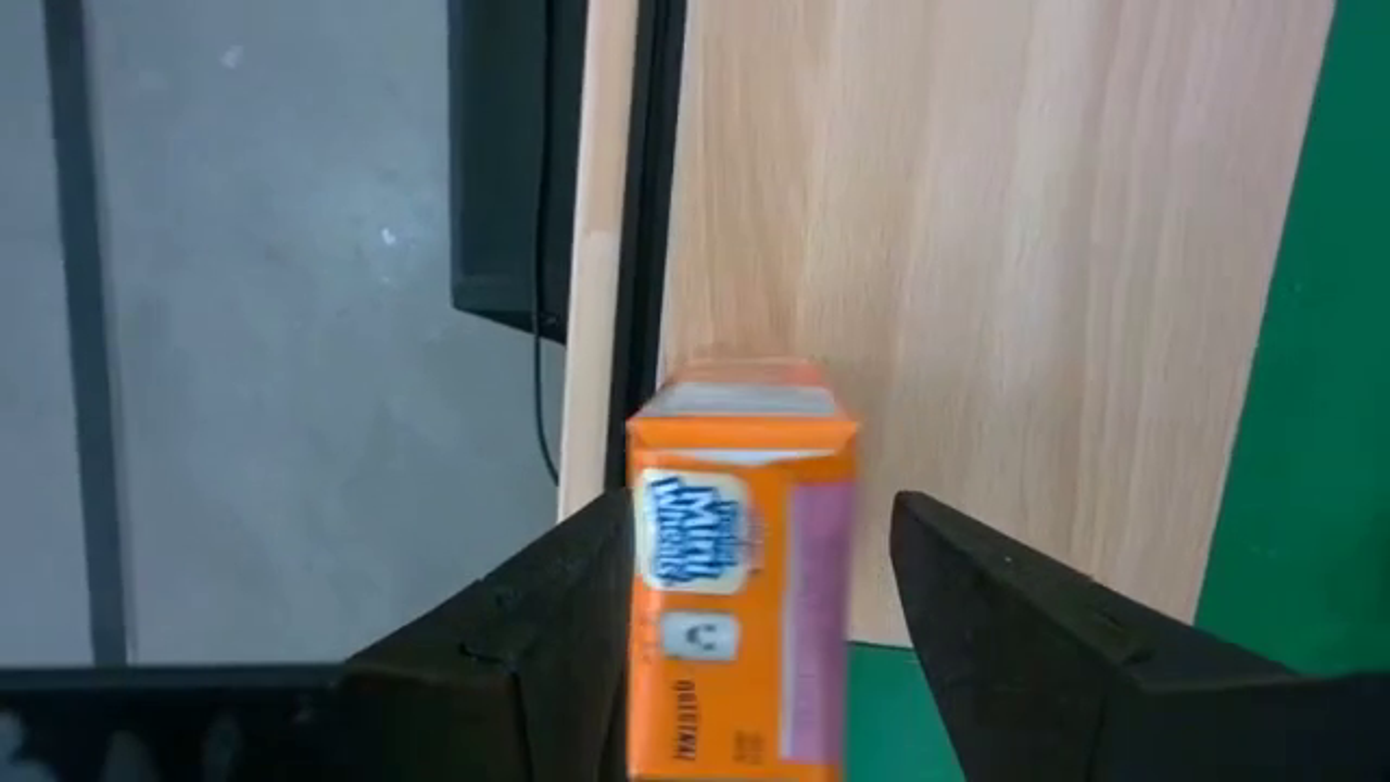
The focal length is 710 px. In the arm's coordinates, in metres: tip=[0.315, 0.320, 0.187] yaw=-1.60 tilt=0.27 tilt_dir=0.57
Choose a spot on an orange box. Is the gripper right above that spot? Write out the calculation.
Orange box: at (741, 435)
Spot straight below the gripper: (771, 501)
Gap right in the image: about -0.005 m
Gap up in the image: about 0.011 m
Image right, in the arm's axes = (cos(yaw), sin(yaw)) = (cos(-1.60), sin(-1.60)) = (-0.029, -1.000)
Image up, in the arm's axes = (-sin(yaw), cos(yaw)) = (1.000, -0.029)
Move = gap right * image right + gap up * image up = -0.005 * (-0.029, -1.000) + 0.011 * (1.000, -0.029) = (0.011, 0.005) m
New position = tip + move = (0.315, 0.320) + (0.011, 0.005) = (0.326, 0.325) m
Distance to move = sqrt(0.011^2 + 0.005^2) = 0.012 m
Lined up (within 0.02 m)? 0.012 < 0.02, so yes
